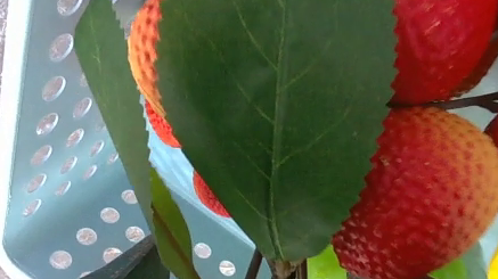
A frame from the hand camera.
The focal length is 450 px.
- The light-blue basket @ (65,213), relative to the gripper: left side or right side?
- left
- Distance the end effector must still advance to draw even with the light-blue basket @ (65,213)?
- around 3.1 cm
